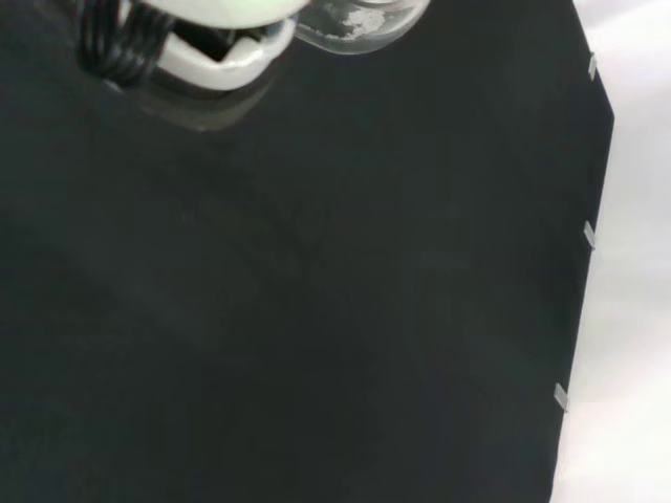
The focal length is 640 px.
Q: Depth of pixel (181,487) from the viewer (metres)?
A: 0.36 metres
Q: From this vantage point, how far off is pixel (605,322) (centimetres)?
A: 84 centimetres
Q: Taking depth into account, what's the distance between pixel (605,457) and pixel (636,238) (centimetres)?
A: 31 centimetres
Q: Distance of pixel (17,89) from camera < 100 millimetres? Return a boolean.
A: false
